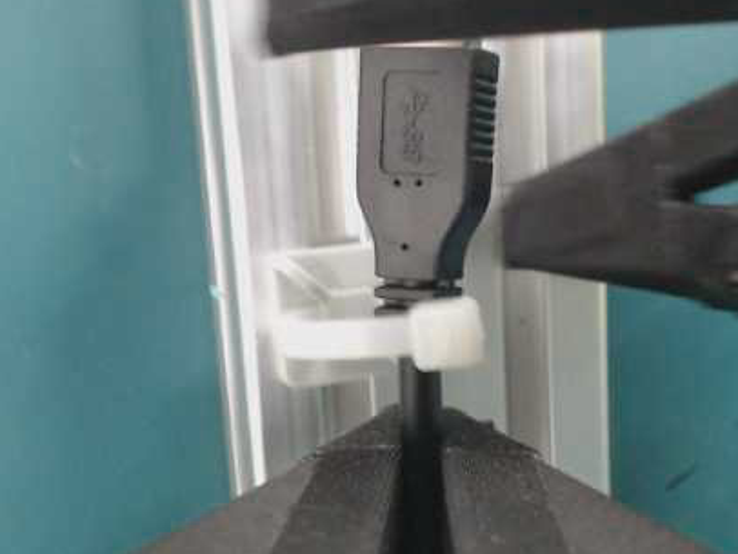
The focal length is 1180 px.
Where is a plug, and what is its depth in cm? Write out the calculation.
Pixel: (429, 115)
Edges: (356, 176), (492, 179)
Span in the image = √((492 - 356)² + (179 - 176)²) = 136 px
Real span ≈ 1.7 cm
Distance = focal length · real span / span in the image = 1180 · 1.7 / 136 = 14.8 cm
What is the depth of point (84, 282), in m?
0.190
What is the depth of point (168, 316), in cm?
19.5
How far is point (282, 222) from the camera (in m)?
0.177
